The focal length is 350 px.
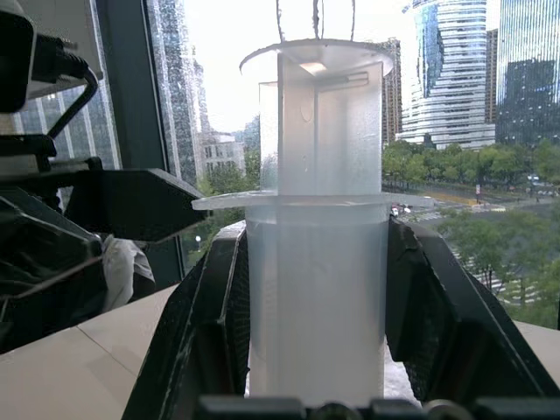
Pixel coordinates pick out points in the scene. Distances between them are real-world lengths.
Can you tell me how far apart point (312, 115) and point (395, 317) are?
5.1cm

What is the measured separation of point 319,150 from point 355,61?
0.072 ft

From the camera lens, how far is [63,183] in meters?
0.140

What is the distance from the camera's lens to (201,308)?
0.204 feet

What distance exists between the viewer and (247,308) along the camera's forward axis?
8.3cm

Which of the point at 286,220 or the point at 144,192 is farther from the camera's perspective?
the point at 144,192

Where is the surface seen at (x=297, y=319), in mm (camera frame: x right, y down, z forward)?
(5, 26, 82)

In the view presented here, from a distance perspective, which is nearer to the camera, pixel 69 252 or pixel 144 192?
pixel 69 252

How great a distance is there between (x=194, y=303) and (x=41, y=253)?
0.151ft

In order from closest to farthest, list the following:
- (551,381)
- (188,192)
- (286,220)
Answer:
(551,381), (286,220), (188,192)

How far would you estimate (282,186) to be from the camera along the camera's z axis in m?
0.084

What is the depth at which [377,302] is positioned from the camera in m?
0.083

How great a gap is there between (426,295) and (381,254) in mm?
15

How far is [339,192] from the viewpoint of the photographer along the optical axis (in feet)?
0.274

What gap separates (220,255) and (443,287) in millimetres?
46

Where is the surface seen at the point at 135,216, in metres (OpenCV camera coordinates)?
(-0.060, 0.003, 0.148)

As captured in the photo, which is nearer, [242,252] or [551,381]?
[551,381]

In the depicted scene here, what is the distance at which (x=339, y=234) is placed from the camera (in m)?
0.077

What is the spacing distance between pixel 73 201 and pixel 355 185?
0.127 meters

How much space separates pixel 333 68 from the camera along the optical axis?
0.260 feet

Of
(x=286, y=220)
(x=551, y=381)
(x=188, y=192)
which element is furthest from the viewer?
(x=188, y=192)

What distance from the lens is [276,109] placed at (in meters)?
0.082

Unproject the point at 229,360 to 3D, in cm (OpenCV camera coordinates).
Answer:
(-0.9, 2.9, 6.5)
